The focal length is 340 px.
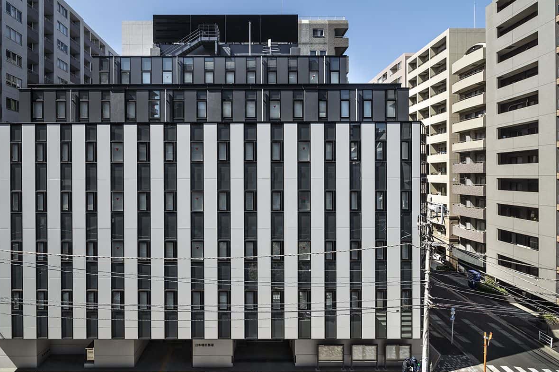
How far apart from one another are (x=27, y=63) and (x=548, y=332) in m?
67.5

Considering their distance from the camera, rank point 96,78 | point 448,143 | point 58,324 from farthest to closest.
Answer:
point 448,143 > point 96,78 > point 58,324

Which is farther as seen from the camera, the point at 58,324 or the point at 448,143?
the point at 448,143

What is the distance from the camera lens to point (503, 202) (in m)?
40.8

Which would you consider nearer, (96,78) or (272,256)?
(272,256)

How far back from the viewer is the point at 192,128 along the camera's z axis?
2389cm

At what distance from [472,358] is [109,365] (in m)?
27.5

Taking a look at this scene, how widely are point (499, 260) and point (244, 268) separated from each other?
3436 cm

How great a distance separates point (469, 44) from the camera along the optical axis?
173ft

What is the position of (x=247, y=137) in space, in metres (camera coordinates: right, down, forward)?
(-2.35, -3.52, 24.21)

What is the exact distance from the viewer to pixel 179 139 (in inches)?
937

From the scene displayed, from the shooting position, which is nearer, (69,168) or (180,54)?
(69,168)

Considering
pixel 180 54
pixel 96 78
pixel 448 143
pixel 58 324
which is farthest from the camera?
pixel 448 143

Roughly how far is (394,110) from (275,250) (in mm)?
14215

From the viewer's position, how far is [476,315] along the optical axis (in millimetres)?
36635

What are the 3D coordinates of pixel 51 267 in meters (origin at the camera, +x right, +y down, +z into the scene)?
(-16.00, 5.70, 22.96)

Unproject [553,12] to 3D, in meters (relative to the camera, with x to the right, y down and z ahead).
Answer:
(26.00, -16.64, 34.41)

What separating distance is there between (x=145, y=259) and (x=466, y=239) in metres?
44.0

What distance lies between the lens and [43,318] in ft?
75.6

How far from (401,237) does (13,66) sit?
51.0 metres

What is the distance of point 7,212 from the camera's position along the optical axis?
2275 centimetres

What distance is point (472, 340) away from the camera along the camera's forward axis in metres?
30.9

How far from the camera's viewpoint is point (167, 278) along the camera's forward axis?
23.7m
